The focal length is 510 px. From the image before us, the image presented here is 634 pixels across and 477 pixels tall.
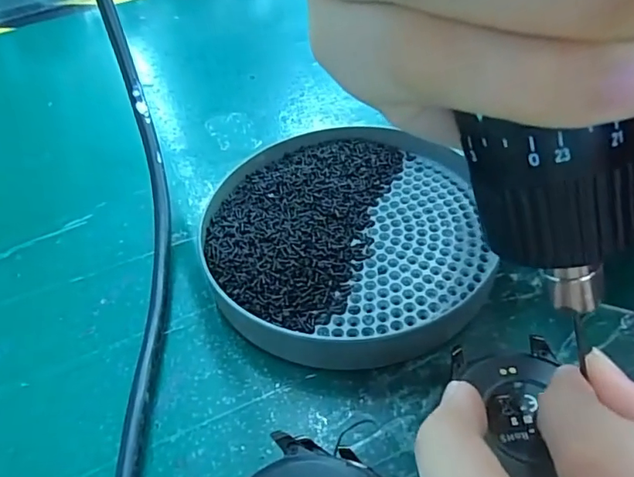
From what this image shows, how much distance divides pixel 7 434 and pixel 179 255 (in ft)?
0.28

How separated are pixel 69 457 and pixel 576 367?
15.0 cm

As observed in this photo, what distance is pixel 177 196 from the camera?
241mm

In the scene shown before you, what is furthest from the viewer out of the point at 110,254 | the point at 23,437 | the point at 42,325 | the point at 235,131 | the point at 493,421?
the point at 235,131

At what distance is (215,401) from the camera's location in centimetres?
16.6

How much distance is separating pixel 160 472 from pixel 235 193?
113mm

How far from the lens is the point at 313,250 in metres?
0.19

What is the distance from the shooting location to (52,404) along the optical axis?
17.1 centimetres

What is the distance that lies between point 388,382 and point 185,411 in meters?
0.07

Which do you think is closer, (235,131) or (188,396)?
(188,396)

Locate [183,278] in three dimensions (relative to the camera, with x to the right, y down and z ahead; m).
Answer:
(-0.054, 0.016, 0.205)

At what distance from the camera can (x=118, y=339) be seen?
187 mm

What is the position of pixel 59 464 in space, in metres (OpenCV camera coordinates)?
(-0.079, 0.070, 0.156)

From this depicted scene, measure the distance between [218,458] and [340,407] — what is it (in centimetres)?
4.0

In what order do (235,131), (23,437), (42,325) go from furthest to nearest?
(235,131)
(42,325)
(23,437)

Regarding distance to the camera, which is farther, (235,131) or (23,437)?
(235,131)

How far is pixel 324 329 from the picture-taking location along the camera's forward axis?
0.17 m

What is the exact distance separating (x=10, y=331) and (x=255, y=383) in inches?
3.96

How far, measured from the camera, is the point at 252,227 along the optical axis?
19.9 cm

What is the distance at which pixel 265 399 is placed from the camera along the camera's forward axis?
0.542 ft

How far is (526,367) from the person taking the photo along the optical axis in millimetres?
153

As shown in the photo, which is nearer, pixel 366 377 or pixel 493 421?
pixel 493 421

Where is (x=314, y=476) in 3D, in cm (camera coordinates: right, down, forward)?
(-0.1, 5.5, 11.7)
